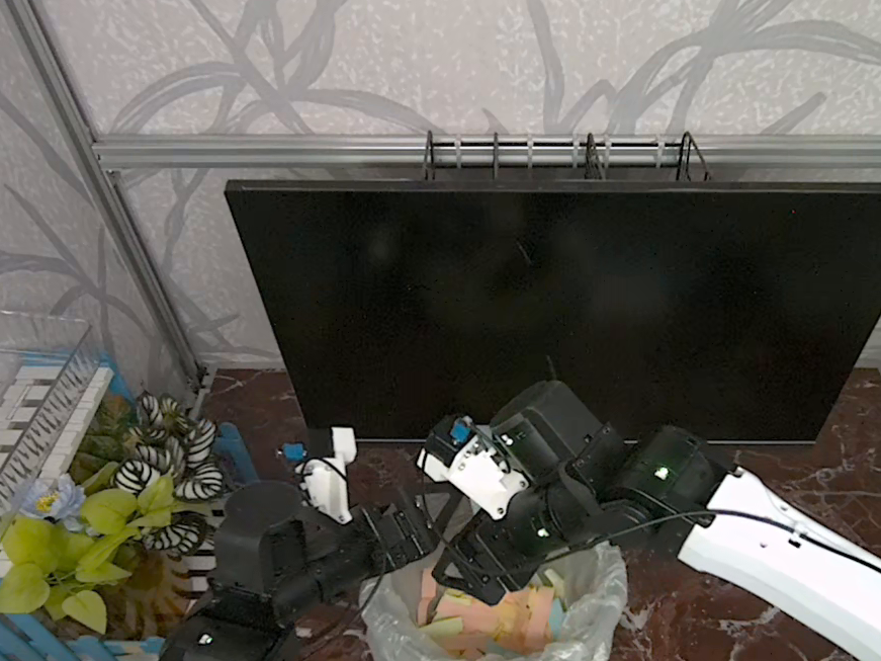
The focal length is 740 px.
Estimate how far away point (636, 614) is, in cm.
95.5
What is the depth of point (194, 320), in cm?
118.9
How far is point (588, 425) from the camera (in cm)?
54.7
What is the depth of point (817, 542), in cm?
47.6
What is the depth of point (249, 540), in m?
0.536
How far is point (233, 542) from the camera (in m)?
0.530
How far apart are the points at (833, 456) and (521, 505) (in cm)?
71.2
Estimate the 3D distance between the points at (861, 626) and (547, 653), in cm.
26.7
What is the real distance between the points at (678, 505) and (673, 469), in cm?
3.0
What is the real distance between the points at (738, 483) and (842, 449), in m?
0.719
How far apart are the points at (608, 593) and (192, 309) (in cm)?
84.3
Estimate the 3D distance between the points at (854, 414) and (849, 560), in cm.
81.1
